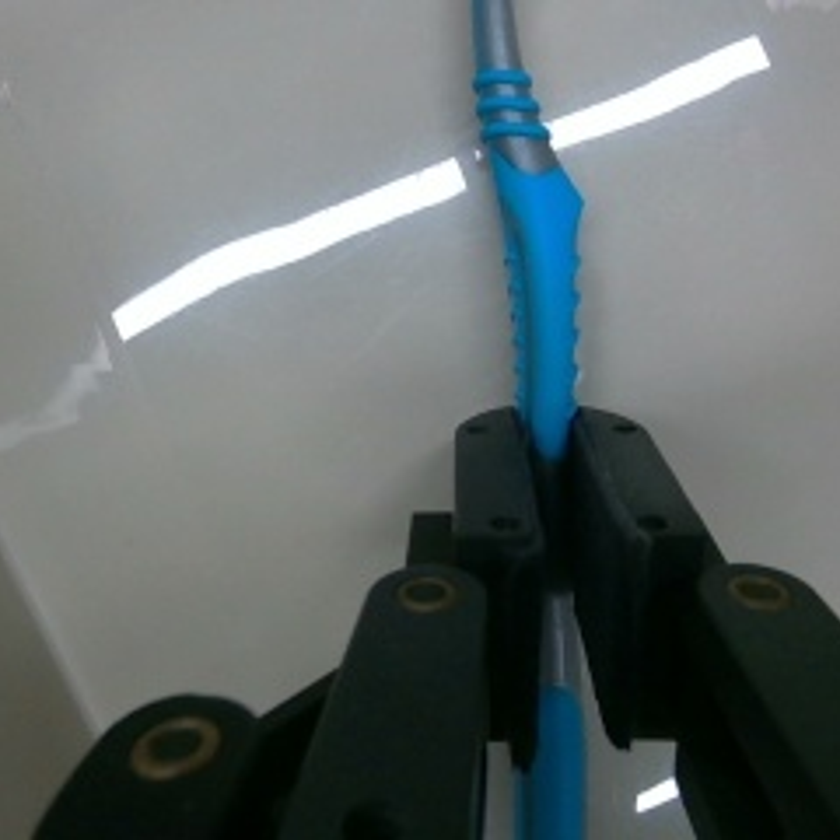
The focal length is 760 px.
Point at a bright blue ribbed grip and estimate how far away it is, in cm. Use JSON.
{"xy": [537, 194], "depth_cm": 8.5}
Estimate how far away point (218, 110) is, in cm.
11.0
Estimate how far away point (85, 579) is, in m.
0.114
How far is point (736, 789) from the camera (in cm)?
6.4
